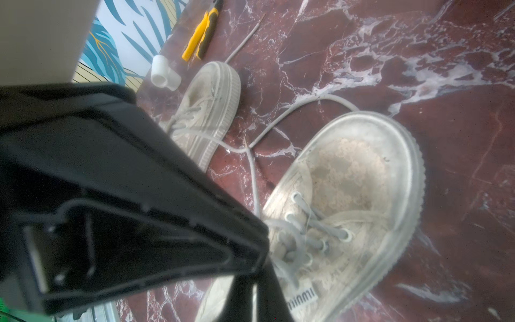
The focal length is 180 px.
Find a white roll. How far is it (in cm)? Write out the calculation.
Pixel: (165, 77)
Edges: (162, 87), (168, 62)
Span in pixels = √((168 − 162)² + (87 − 62)²) = 26 px
True span ≈ 5.7 cm
Depth = focal length × true span ÷ span in pixels = 180 × 5.7 ÷ 26 = 39.5 cm
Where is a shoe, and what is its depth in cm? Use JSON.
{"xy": [206, 111], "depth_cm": 25.6}
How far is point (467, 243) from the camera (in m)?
0.124
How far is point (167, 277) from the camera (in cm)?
7.0
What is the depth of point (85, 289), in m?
0.061
